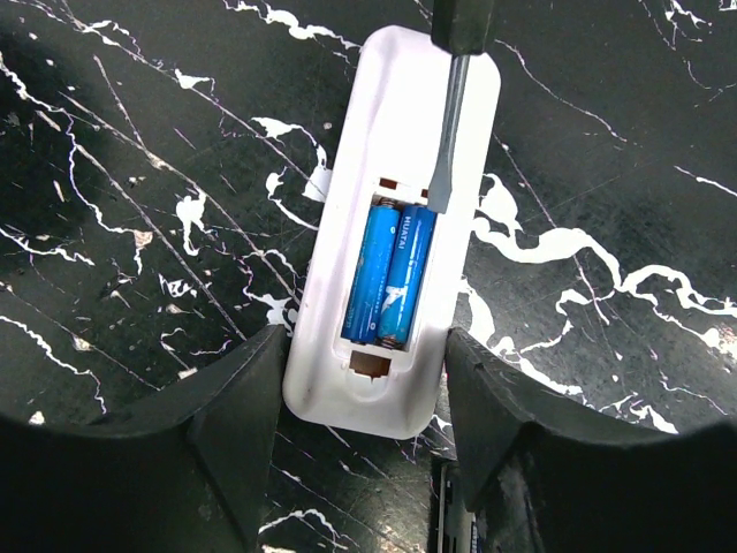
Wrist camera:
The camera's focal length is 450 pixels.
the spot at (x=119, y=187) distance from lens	0.151 m
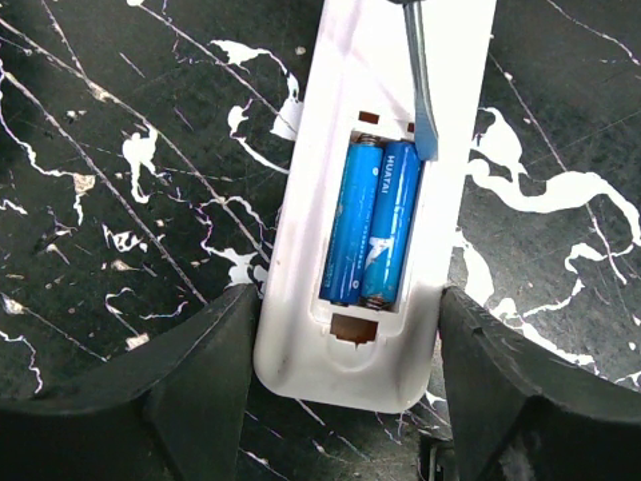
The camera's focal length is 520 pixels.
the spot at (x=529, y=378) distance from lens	0.080 m
